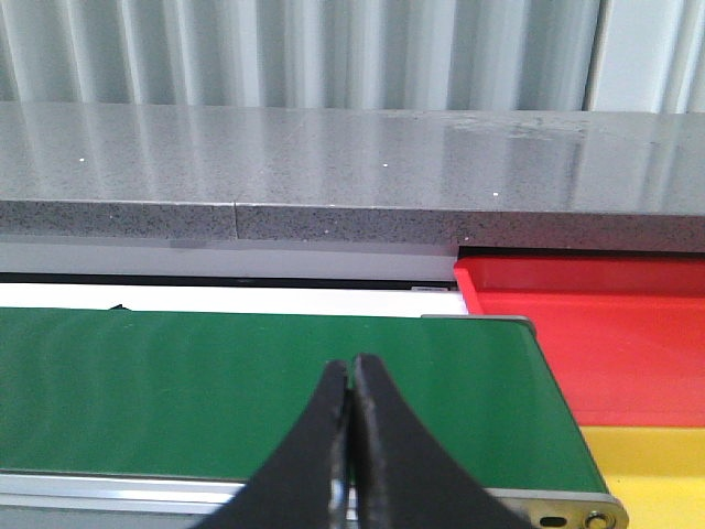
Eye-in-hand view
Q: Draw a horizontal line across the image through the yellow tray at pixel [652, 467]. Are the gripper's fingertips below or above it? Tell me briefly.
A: In the image, the gripper's fingertips are above the yellow tray at pixel [652, 467].
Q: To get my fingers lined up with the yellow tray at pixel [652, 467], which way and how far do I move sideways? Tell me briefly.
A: Roughly 181 millimeters to the right.
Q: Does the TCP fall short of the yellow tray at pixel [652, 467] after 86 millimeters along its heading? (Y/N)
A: Y
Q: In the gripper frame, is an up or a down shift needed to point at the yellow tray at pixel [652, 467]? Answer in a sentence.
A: You'd move down.
